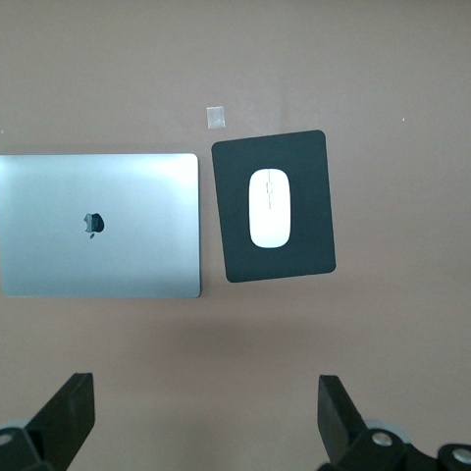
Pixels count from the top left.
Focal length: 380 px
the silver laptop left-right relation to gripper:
left
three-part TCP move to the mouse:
6.7cm right, 9.7cm up and 39.7cm forward
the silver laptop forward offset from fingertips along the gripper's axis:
39.6cm
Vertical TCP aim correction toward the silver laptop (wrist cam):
up
